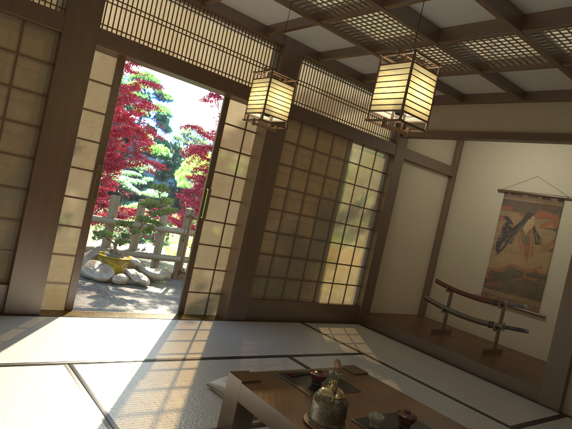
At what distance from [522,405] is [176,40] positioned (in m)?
4.50

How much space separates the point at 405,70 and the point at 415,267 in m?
5.08

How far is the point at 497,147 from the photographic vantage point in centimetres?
684

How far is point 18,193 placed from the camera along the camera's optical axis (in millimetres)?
3858

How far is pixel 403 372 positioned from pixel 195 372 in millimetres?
2096

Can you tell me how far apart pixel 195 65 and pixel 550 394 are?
14.5 feet

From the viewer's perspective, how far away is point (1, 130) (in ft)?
12.2

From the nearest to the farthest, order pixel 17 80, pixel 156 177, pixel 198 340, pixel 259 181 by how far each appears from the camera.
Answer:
pixel 17 80, pixel 198 340, pixel 259 181, pixel 156 177

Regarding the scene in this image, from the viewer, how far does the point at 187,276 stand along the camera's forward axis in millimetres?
4993

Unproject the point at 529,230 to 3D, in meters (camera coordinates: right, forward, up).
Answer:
(3.11, 6.32, -0.21)

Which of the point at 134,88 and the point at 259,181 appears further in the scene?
the point at 134,88

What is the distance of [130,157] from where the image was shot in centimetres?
724

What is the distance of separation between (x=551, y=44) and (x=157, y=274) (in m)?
5.13

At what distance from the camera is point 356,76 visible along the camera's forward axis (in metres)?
5.75

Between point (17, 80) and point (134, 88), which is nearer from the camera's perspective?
point (17, 80)

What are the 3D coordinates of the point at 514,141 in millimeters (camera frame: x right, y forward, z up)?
(2426, 5268, 781)

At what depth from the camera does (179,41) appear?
447 cm

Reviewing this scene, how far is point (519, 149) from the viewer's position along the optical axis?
6606mm

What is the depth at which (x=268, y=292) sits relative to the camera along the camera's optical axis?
554cm

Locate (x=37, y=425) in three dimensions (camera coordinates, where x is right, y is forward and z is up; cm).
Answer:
(-120, 238, -102)

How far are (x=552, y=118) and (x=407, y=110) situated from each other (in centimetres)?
334

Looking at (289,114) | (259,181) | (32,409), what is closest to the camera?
(32,409)

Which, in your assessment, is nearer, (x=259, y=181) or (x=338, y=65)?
(x=259, y=181)
